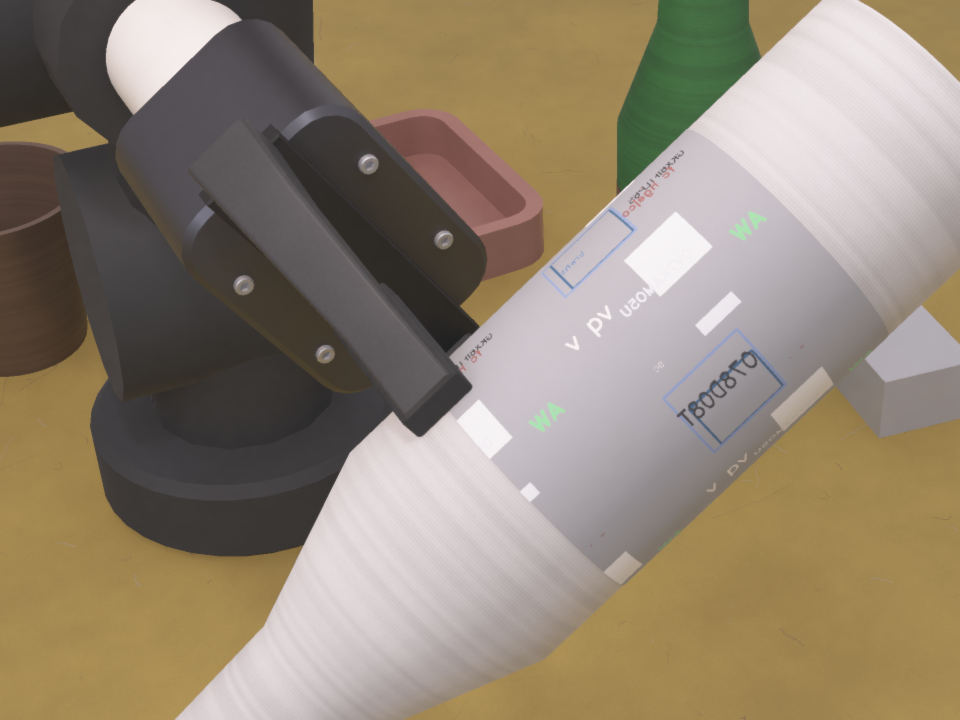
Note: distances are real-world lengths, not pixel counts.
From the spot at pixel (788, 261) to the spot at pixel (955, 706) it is 29.7 cm.
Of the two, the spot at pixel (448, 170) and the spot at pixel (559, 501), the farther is the spot at pixel (448, 170).
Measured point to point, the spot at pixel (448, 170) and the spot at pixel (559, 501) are 56.2 cm apart.
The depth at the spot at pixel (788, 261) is 33.6 cm.
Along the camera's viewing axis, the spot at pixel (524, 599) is 34.5 cm out.
